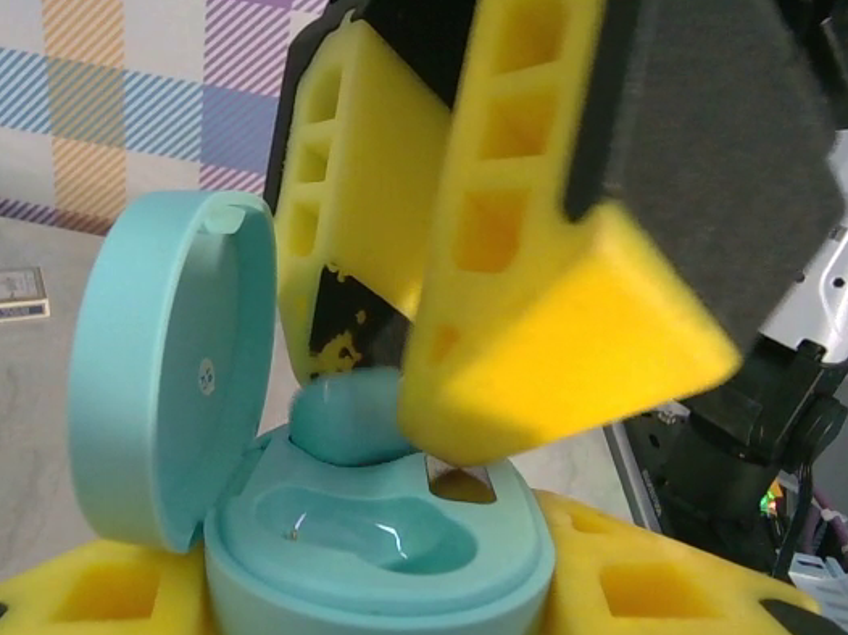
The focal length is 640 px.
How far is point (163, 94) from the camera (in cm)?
68.7
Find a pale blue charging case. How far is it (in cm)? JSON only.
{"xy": [349, 572], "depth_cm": 5.7}
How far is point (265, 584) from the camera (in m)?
0.058
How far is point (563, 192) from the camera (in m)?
0.064
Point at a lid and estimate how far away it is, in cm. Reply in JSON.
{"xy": [131, 371], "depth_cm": 5.2}
